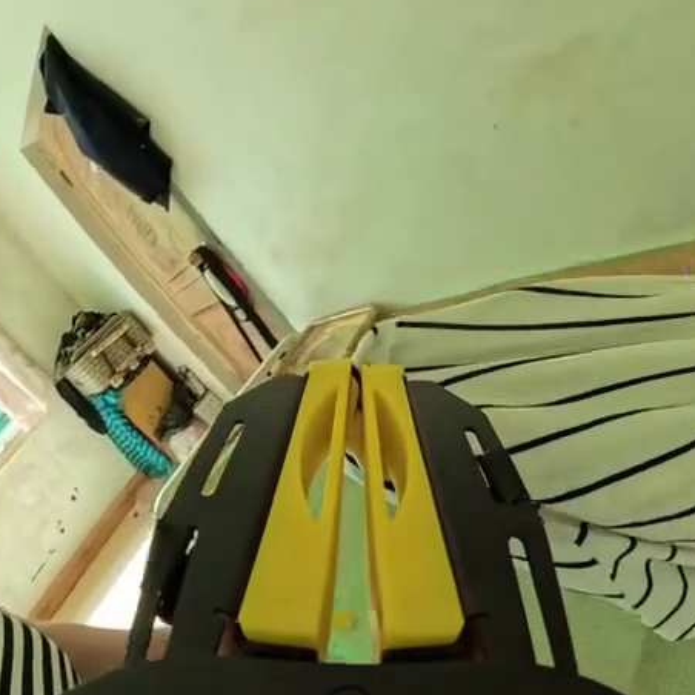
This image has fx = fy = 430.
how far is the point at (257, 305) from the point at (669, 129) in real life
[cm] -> 148.2 centimeters
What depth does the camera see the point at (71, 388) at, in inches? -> 105.3 inches
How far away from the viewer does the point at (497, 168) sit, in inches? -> 35.4 inches
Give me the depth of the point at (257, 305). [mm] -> 1717 millimeters
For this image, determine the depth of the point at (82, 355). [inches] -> 89.4 inches
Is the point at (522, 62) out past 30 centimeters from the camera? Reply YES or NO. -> YES
